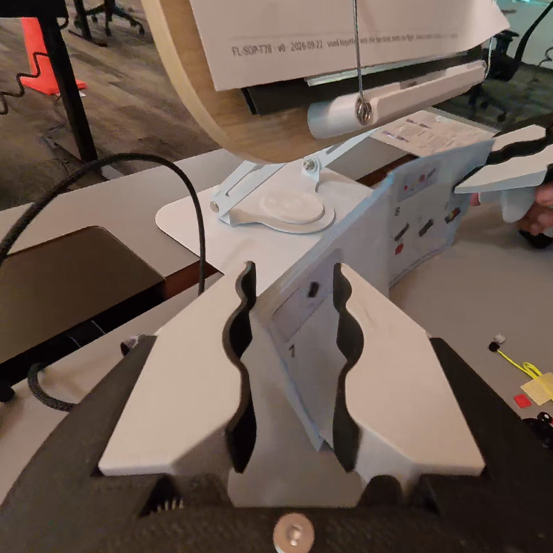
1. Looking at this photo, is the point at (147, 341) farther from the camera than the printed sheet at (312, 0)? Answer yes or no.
no
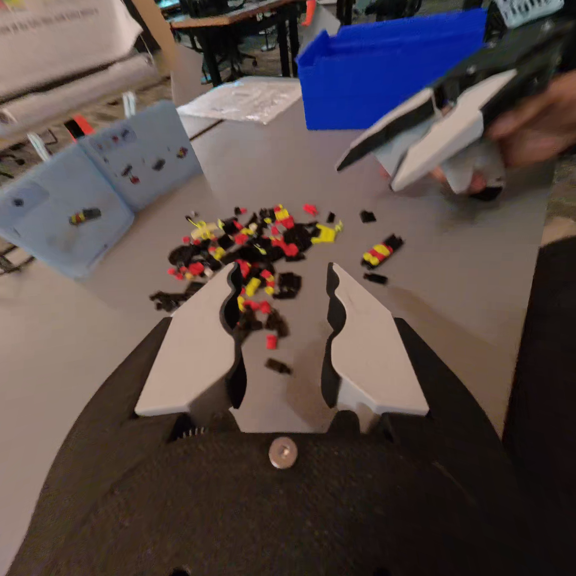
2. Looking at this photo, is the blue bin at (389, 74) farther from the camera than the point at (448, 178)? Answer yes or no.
yes
